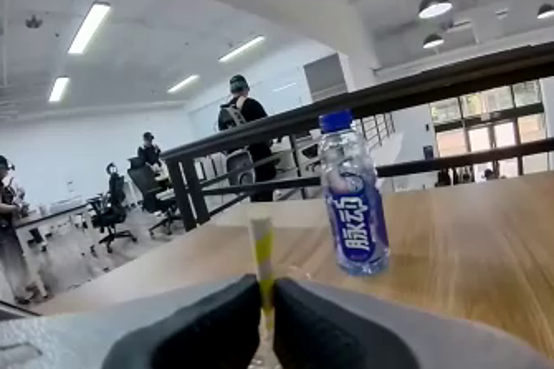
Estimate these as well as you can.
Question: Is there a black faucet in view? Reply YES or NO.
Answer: NO

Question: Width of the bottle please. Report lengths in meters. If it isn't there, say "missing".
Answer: 0.066 m

